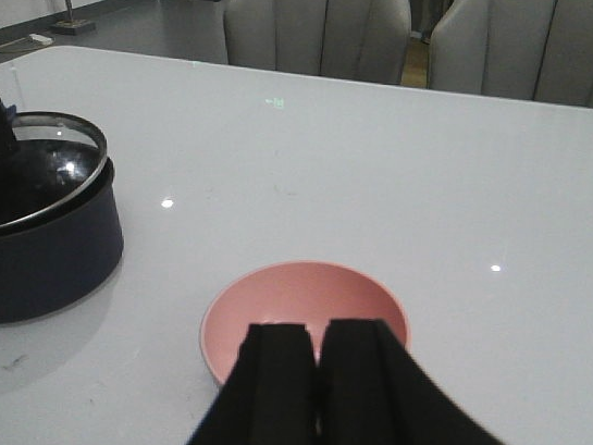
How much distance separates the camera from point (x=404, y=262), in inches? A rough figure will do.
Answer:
20
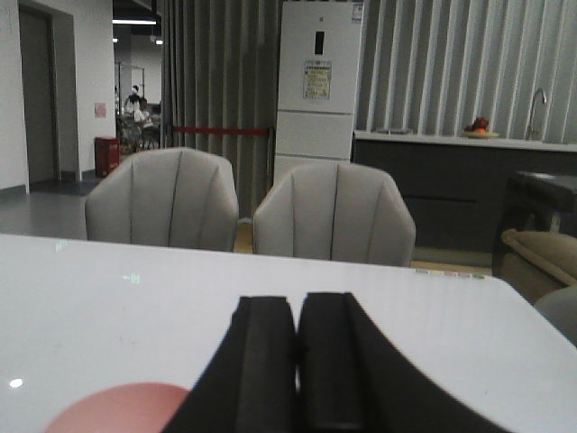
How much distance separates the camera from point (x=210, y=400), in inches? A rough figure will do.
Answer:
3
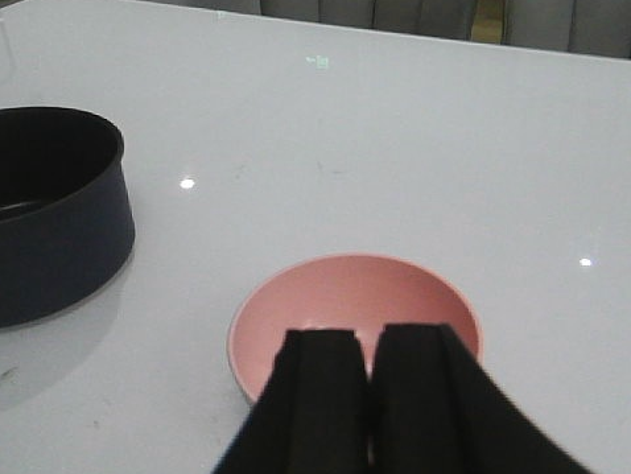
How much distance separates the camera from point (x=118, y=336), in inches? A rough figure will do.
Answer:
17
